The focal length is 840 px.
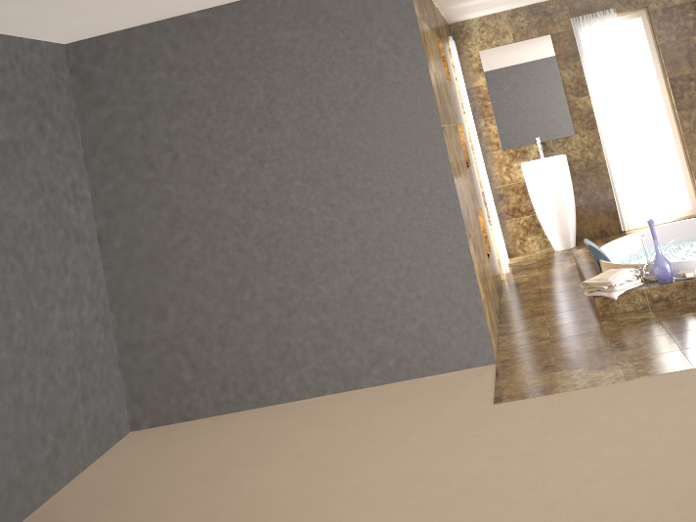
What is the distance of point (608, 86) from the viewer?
8480 mm

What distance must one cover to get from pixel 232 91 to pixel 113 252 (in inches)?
50.6

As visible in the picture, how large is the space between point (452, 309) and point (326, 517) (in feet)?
5.96

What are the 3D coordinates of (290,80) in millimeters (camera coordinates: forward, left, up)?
(5277, 367, 1113)

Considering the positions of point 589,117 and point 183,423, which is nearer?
point 183,423

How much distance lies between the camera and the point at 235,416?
5.58m

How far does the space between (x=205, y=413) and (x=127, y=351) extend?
631 mm

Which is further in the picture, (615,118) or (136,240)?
(615,118)

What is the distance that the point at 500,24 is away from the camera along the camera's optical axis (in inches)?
339

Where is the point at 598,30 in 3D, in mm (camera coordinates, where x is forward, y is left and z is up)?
(8409, -2604, 2313)

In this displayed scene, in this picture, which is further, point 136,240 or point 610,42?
point 610,42

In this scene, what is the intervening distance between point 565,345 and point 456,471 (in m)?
1.69

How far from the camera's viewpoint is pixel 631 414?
4.03 m

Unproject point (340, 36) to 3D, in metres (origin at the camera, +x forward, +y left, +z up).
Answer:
(5.17, 0.05, 1.38)

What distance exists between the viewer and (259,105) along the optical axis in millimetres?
5341

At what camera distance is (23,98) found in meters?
5.01

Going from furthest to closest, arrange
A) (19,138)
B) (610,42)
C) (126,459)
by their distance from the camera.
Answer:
(610,42), (126,459), (19,138)

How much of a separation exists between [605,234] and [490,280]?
2927 mm

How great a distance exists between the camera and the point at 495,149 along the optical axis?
885 cm

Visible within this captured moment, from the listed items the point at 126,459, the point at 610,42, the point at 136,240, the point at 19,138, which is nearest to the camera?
the point at 19,138

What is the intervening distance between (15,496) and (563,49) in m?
6.37

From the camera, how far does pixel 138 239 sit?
18.5ft

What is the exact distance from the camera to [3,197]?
474cm
